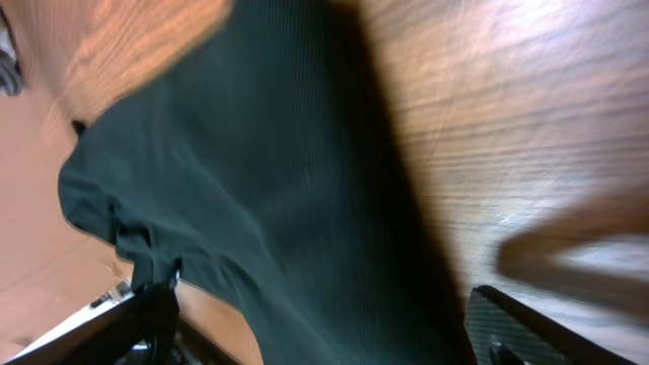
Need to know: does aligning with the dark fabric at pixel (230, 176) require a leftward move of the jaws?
yep
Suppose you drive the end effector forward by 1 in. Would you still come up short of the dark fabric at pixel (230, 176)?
yep
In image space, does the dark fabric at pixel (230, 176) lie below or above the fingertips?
above
